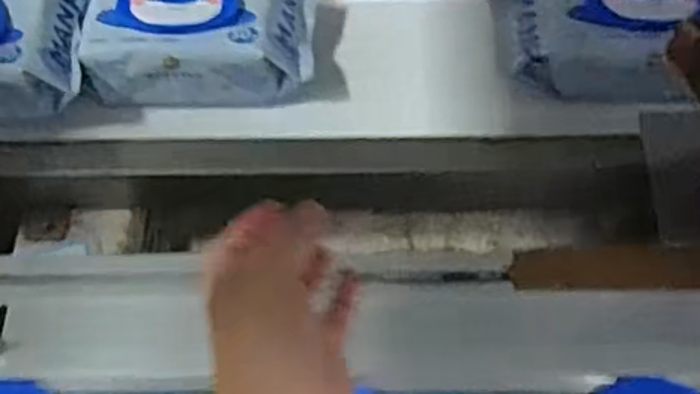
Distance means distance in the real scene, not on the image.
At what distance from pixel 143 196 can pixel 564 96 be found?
1.184 ft

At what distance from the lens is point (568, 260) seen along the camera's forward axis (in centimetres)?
59.4

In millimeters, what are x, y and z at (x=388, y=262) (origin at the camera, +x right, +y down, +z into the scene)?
(33, 57, 766)

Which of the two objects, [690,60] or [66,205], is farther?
[66,205]

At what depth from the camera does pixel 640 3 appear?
2.190 ft

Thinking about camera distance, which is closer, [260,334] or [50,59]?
[260,334]

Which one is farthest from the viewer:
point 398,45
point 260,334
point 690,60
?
point 398,45

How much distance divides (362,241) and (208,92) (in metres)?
0.198

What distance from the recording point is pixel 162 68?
681mm

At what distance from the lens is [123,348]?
56.7cm

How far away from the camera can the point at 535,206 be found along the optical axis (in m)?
0.805

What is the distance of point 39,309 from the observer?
1.897 feet

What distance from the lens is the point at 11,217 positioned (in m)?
0.715

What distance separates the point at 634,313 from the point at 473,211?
0.261 metres

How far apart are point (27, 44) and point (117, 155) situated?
0.121 m

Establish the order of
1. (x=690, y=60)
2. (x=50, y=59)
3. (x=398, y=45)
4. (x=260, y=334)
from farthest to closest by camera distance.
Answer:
(x=398, y=45) > (x=50, y=59) > (x=690, y=60) > (x=260, y=334)

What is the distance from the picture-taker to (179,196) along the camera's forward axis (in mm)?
775

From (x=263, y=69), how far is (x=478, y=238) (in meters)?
0.248

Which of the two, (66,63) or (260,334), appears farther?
(66,63)

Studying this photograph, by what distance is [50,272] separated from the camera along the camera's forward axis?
619 mm

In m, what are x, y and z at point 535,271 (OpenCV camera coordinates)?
(0.124, 0.050, 0.588)

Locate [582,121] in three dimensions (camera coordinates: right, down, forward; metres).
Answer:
(0.183, -0.060, 0.696)

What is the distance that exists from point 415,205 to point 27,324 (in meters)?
0.384
